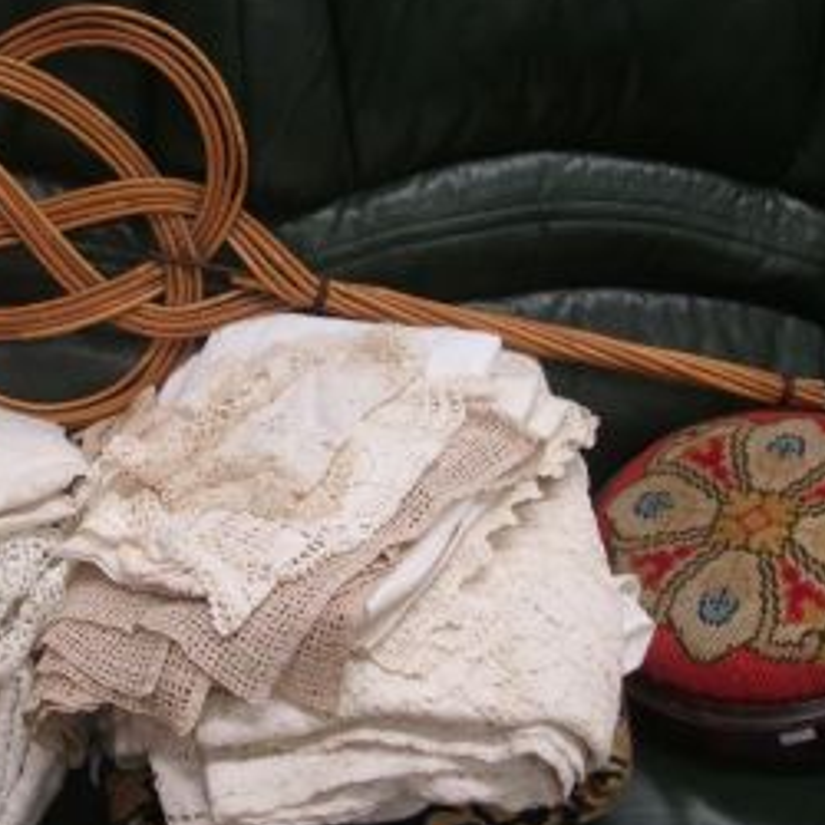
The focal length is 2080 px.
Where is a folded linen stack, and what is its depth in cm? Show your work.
Location: (344, 582)
Endpoints: (61, 608), (628, 582)
Size in the image = sqrt((628 - 61)**2 + (608 - 582)**2) = 568 px
Real size ~ 36.5 cm
Distance from the camera = focal length * real size / size in the image = 2080 * 36.5 / 568 = 133.7 cm
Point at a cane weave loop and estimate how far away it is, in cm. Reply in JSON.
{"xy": [153, 202], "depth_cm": 154.8}
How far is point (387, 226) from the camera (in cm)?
158.8
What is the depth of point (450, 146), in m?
1.568
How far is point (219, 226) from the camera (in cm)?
155.0
